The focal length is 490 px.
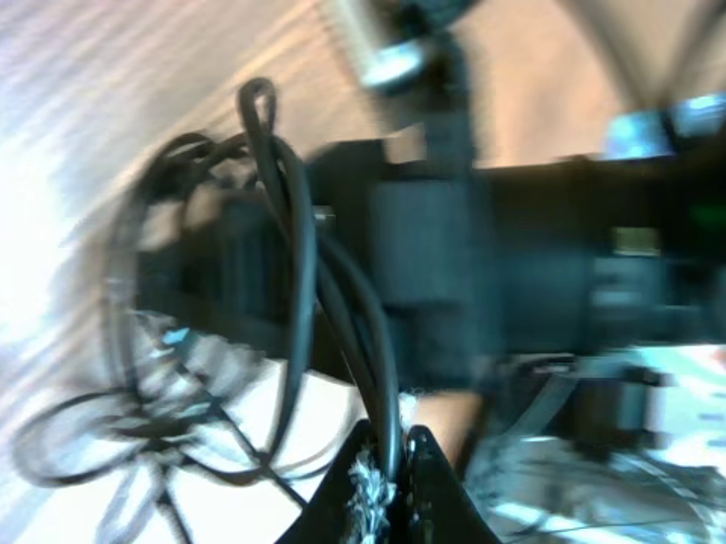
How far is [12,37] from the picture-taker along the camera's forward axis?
256mm

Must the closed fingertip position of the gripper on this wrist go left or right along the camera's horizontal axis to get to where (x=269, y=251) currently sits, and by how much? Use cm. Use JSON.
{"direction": "left", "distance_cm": 3.3}

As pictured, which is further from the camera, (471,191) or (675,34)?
(675,34)

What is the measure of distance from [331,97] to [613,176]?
0.295 meters

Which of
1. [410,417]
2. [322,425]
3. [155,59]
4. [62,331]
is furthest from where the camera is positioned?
[410,417]

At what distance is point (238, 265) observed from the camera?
0.481 feet

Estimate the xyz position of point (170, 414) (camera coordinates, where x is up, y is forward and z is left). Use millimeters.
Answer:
(-81, 286, 108)

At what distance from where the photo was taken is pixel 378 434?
0.083 m

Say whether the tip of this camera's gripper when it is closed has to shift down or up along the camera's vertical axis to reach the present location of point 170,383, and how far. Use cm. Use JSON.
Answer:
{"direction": "down", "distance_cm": 2.9}

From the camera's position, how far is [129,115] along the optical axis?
290 millimetres

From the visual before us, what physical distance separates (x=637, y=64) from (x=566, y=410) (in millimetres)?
592

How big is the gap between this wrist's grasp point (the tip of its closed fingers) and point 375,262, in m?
0.041

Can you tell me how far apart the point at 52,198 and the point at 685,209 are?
0.282 metres

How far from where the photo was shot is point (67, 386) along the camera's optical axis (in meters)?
0.265

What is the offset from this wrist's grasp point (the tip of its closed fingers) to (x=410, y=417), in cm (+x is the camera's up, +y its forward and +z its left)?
(-9.4, 33.3, -3.6)

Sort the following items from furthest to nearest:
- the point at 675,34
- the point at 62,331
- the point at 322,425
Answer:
the point at 675,34 → the point at 322,425 → the point at 62,331

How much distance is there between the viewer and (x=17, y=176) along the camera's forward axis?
25.5 centimetres

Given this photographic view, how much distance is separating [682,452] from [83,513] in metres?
0.386

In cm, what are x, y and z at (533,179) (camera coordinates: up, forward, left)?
(2.6, 13.1, -4.7)

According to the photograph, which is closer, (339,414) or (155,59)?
(155,59)

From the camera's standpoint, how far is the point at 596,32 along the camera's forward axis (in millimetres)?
721

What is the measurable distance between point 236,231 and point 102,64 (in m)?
0.200

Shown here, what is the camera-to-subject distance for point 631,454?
357mm

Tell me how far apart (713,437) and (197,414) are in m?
0.350

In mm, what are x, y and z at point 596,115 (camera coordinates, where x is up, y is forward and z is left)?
(236, 711, -352)

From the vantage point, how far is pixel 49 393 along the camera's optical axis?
0.259 meters
